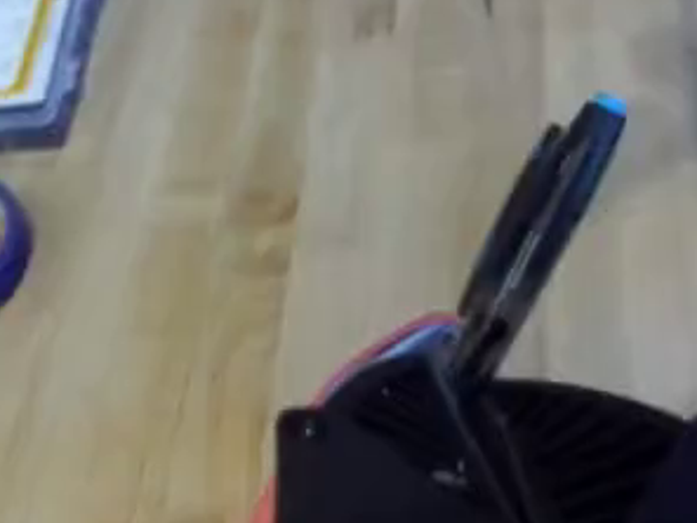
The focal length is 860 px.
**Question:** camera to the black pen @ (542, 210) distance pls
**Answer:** Roughly 19.1 centimeters

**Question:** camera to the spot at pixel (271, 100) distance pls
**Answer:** Roughly 55.0 centimeters

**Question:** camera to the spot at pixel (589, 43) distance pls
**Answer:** Roughly 54.2 centimeters

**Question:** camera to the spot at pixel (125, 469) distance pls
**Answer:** Roughly 42.8 centimeters

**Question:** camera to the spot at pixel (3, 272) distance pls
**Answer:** Roughly 47.7 centimeters

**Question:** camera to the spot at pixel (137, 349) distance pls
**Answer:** Roughly 46.5 centimeters

